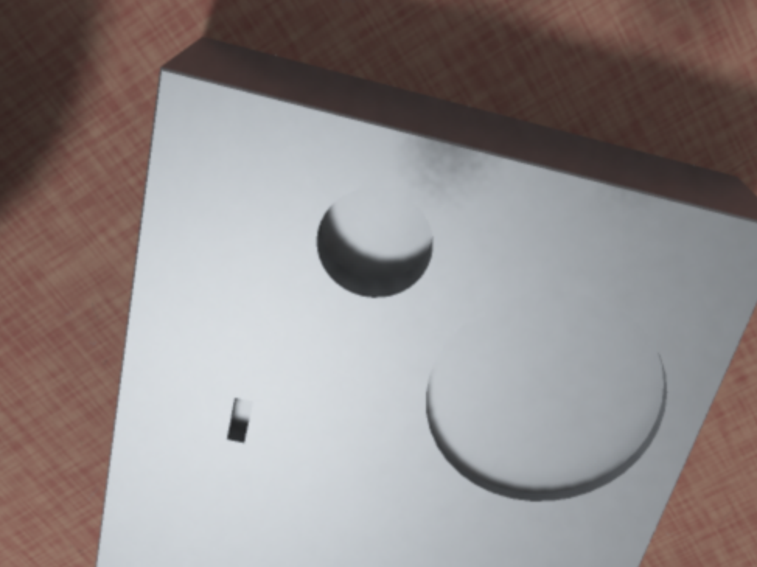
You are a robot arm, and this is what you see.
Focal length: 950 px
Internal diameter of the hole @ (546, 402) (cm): 5.5
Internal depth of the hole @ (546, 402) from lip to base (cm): 0.4
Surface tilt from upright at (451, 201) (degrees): 90
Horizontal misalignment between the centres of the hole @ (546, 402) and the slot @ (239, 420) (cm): 7.0
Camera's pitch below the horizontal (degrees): 67
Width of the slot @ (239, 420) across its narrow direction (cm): 0.4
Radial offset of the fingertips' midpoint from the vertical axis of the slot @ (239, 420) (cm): 4.5
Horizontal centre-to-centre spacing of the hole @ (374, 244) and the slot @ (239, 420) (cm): 5.4
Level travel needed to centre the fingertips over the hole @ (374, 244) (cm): 2.7
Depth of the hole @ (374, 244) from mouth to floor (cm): 1.0
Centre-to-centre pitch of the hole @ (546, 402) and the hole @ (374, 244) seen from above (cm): 5.4
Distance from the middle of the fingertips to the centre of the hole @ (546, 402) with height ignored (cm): 3.1
